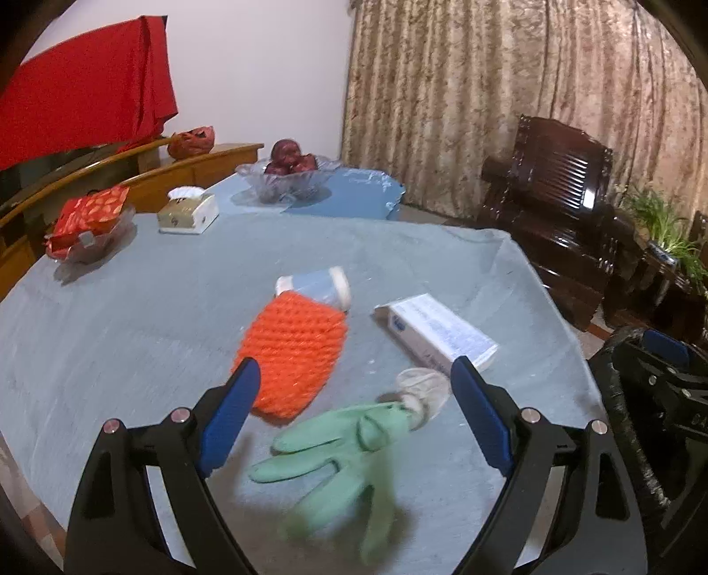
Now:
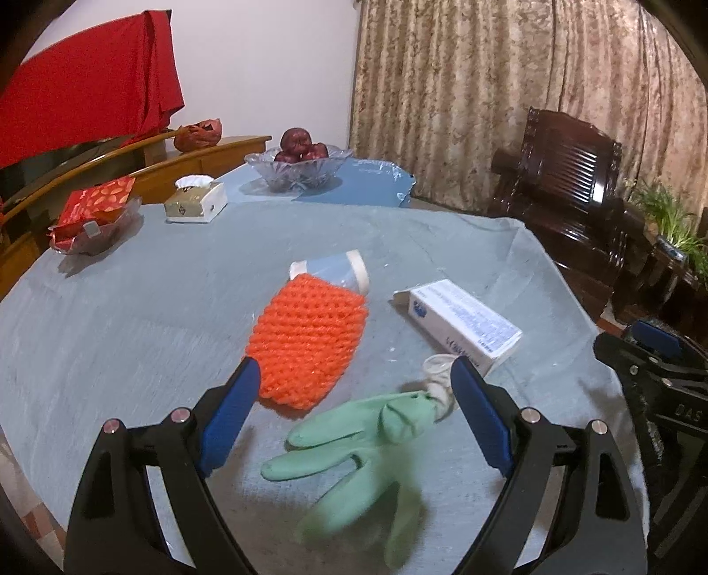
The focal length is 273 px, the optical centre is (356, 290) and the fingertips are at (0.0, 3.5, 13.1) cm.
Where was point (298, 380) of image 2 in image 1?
[281, 391]
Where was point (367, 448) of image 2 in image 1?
[345, 454]
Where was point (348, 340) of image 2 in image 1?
[328, 354]
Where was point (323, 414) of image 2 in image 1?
[305, 422]
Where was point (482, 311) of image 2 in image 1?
[458, 325]
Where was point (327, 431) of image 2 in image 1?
[308, 437]
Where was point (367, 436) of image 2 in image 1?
[345, 443]
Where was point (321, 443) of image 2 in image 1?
[303, 448]
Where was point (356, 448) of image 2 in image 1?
[335, 453]
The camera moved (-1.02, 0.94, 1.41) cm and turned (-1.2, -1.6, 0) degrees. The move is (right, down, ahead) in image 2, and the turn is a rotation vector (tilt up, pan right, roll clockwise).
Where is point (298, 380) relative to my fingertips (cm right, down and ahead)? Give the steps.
In image 1: (281, 391)
Lens distortion: small
With the camera's turn undone = (281, 391) rotated by (1.2, 1.6, 0) degrees = (290, 384)
Shift in x = 290 - 298 = -8 px, too small to triangulate
Estimated depth: about 16.9 cm
Right of the camera: about -3.8 cm
Down from the camera: about 5.9 cm
From the fingertips = (right, down, depth) - fingertips = (-3.8, 5.9, 16.9) - (0.0, 3.5, 13.1) = (-3.8, 2.4, 3.8) cm
Between the fingers? no
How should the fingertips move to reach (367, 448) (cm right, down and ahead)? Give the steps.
In image 1: (345, 454)
Lens distortion: too large to triangulate
Estimated depth: about 15.5 cm
Right of the camera: about 0.7 cm
Down from the camera: about 10.3 cm
From the fingertips = (right, down, depth) - fingertips = (0.7, 10.3, 15.5) - (0.0, 3.5, 13.1) = (0.7, 6.8, 2.4) cm
Between the fingers? no
